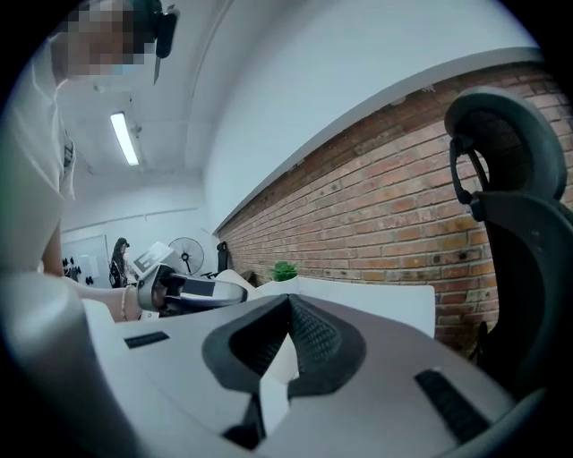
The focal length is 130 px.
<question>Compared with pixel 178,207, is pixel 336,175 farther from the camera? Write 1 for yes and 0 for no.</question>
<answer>0</answer>
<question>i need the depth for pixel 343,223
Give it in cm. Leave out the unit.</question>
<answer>67.7</answer>
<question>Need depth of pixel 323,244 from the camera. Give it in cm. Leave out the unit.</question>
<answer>79.7</answer>
